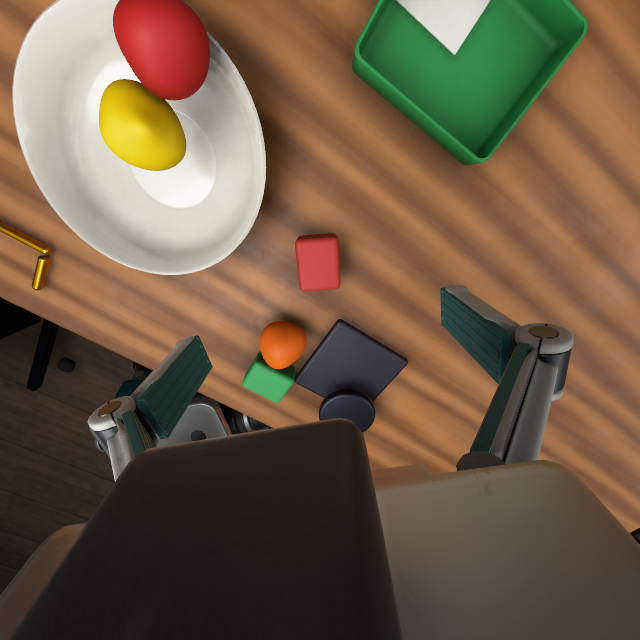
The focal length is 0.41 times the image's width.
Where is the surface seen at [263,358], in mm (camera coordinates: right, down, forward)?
(-63, 43, 318)

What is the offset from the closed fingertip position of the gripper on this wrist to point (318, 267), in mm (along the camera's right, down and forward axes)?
(-1, -54, 89)

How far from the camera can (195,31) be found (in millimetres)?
156

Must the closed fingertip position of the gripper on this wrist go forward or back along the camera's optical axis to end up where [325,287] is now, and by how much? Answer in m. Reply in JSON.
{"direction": "forward", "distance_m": 0.098}

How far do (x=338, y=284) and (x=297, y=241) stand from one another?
5.5cm

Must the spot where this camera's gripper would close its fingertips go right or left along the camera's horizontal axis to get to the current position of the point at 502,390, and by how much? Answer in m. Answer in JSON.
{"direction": "right", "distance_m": 0.055}

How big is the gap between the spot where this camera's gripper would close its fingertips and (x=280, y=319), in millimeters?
151

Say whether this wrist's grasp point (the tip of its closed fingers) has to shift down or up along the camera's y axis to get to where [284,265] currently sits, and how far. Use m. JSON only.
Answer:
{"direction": "up", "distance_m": 0.062}

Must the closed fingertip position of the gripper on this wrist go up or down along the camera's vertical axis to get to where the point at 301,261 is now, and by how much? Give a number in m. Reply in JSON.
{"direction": "up", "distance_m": 0.059}

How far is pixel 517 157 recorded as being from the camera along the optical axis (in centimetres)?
25.0

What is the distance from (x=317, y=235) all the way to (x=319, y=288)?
0.05 meters

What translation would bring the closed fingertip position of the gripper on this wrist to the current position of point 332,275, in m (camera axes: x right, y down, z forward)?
(0.012, -0.047, 0.092)

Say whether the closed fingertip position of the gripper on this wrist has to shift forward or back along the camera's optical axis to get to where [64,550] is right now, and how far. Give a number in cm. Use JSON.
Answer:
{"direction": "back", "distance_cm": 12.3}

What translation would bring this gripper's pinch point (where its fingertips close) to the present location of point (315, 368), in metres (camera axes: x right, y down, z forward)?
(-0.005, 0.051, 0.159)

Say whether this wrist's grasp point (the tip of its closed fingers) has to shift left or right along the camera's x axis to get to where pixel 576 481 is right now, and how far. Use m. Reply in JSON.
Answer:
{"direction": "right", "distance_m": 0.039}

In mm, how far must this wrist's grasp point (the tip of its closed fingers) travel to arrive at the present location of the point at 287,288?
140

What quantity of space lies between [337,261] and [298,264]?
3.6cm

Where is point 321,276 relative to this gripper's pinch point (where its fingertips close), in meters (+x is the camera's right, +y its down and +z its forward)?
(0.002, -0.046, 0.093)

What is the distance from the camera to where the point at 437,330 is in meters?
0.32

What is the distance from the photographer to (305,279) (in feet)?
0.88
